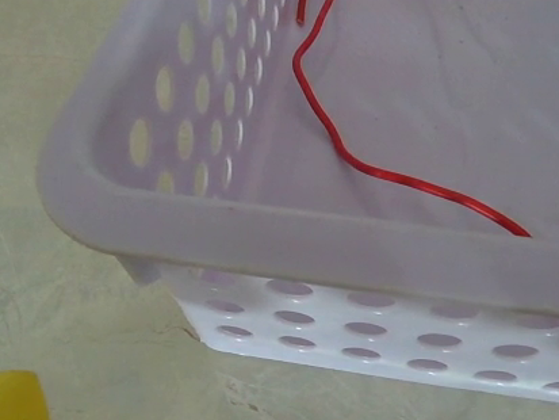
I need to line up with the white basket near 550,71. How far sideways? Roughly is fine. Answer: 0.09 m right
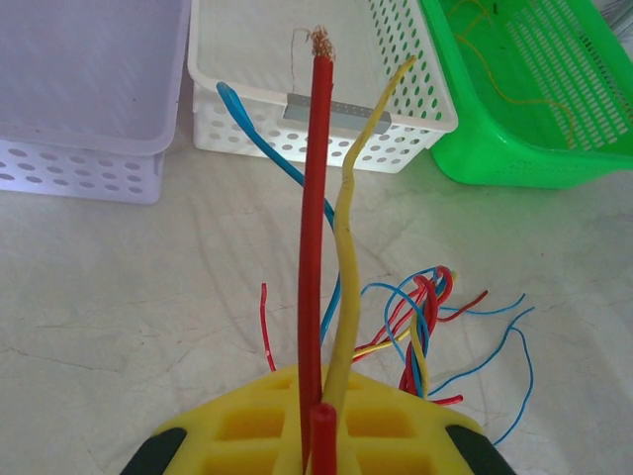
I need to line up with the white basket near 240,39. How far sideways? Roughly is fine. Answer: 0.07 m left
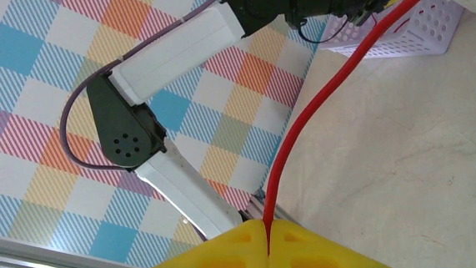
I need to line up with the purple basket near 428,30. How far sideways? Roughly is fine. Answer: 0.22 m right
